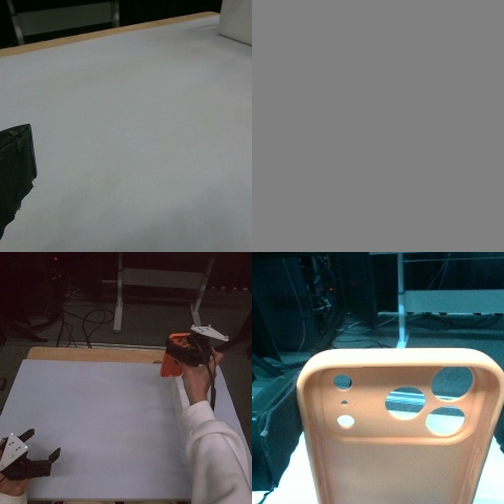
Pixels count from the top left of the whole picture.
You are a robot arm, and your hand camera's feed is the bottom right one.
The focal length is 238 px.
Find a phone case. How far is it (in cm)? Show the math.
Location: (402, 428)
Edge pixels: (303, 426), (495, 426)
Size in pixels = 495 - 303 = 192 px
True size ≈ 7.1 cm
Distance = focal length * true size / size in pixels = 238 * 7.1 / 192 = 8.8 cm
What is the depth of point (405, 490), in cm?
11.5
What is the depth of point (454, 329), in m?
1.841
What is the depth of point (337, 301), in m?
1.968
